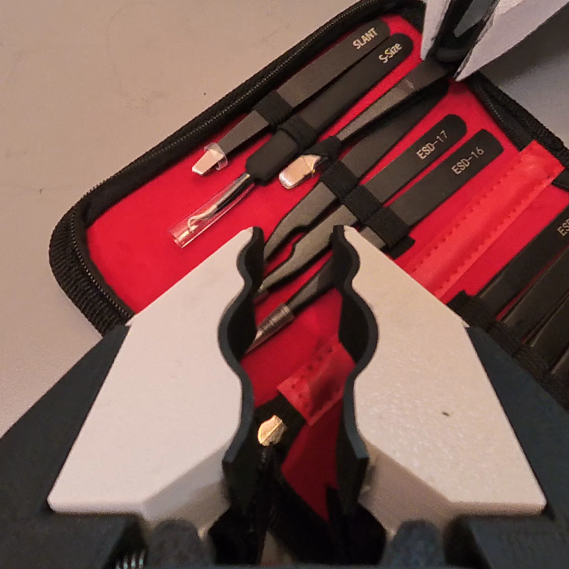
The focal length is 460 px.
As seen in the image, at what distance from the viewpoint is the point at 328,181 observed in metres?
0.16

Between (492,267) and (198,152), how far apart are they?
10.9 centimetres

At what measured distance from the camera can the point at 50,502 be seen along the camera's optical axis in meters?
0.06

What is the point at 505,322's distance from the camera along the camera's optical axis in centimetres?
15.0

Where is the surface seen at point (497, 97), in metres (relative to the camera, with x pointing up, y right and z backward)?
(0.072, 0.083, -0.175)

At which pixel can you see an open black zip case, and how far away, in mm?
(137, 252), 149 mm

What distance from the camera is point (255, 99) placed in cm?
16.8

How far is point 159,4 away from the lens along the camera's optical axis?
18.1 cm

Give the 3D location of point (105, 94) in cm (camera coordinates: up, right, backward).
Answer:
(6.8, -6.3, -16.9)

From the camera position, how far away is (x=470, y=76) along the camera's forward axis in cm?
17.7

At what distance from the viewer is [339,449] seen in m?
0.08

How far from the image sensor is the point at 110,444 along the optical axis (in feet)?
0.23
